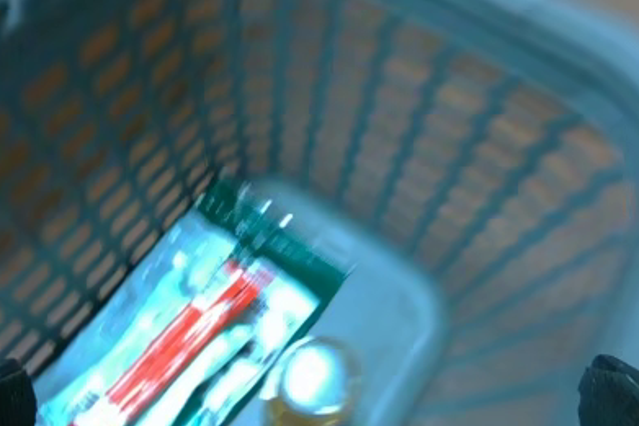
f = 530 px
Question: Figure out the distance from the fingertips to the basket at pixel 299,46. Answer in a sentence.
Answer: Right now, the basket at pixel 299,46 is 275 mm from the gripper tips.

